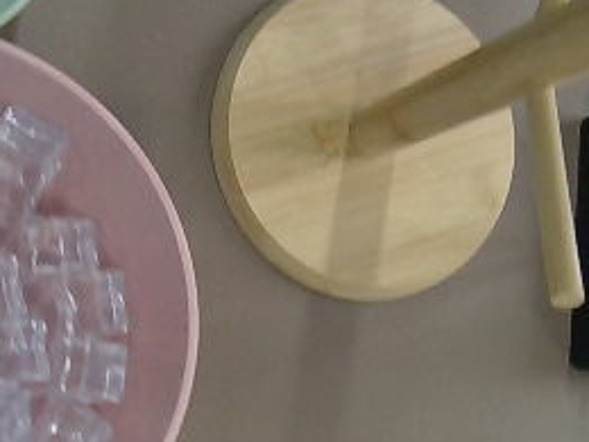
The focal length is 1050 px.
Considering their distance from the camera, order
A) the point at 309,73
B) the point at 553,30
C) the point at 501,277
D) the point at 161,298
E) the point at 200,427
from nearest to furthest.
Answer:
the point at 553,30, the point at 161,298, the point at 200,427, the point at 309,73, the point at 501,277

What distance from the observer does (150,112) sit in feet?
1.522

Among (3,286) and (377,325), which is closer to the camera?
(3,286)

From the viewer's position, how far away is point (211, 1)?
0.480 meters

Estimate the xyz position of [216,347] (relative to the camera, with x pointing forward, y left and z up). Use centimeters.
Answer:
(46.1, 3.5, -5.6)

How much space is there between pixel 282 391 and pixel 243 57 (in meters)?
0.150

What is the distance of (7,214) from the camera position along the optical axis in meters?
0.383

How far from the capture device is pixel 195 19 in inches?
18.76

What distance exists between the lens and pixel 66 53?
453 mm

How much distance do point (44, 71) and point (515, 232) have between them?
10.40 inches

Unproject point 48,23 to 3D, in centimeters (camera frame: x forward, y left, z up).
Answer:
(45.1, 10.6, 8.5)

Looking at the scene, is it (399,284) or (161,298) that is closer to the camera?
(161,298)

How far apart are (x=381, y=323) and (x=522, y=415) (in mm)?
86

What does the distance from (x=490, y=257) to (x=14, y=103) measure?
25.5 cm

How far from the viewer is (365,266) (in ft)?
1.579

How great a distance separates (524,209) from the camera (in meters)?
0.530

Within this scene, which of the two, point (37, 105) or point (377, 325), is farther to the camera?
point (377, 325)

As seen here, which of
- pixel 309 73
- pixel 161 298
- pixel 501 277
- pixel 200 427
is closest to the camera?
pixel 161 298

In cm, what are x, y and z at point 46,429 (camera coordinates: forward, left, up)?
(37.0, 9.0, -7.5)

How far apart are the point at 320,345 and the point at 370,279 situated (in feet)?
0.123

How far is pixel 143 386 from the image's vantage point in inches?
14.45

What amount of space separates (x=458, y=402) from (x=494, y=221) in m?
0.088

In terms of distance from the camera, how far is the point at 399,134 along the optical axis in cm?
45.5
